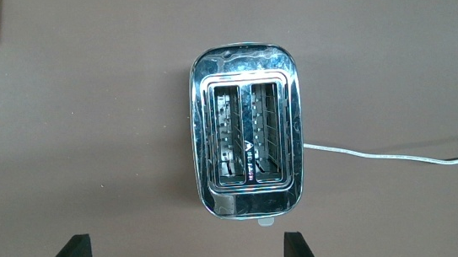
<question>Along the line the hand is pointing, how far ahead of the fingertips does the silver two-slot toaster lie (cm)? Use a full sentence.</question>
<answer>The remaining forward travel before the fingers are even with the silver two-slot toaster is 29.4 centimetres.</answer>
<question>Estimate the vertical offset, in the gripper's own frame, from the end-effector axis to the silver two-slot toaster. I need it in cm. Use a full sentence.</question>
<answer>In the wrist camera image, the vertical offset of the silver two-slot toaster from the gripper's pointing line is 3.9 centimetres up.</answer>
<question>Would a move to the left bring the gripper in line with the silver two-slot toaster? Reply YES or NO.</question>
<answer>NO</answer>
